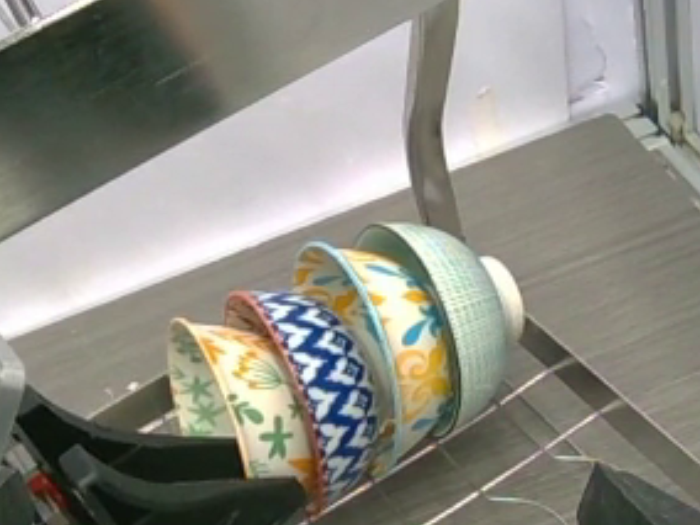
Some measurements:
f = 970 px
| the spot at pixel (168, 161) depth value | 72 centimetres |
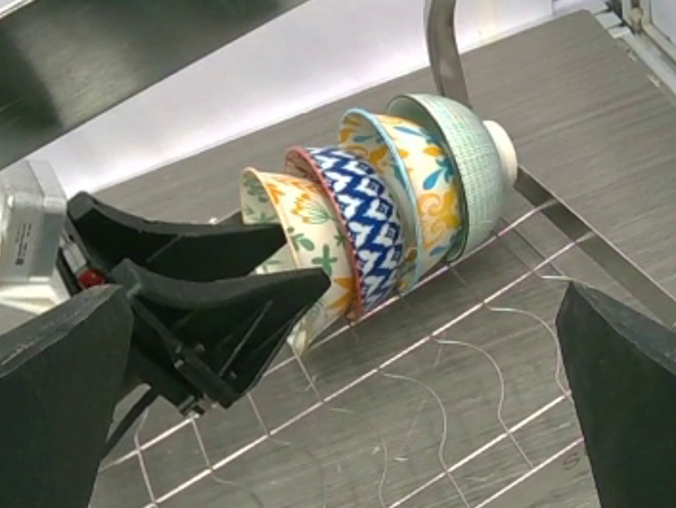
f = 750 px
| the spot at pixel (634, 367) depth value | 11 centimetres |
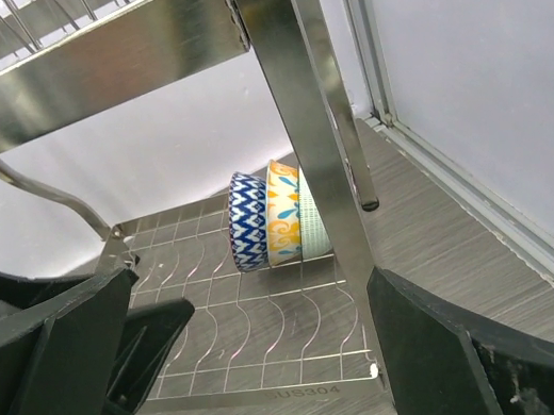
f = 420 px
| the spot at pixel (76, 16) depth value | 40 centimetres |
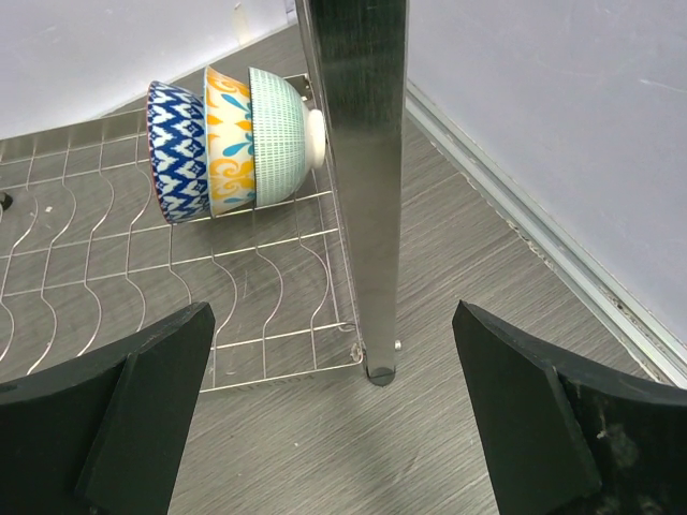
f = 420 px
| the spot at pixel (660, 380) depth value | 31 centimetres |
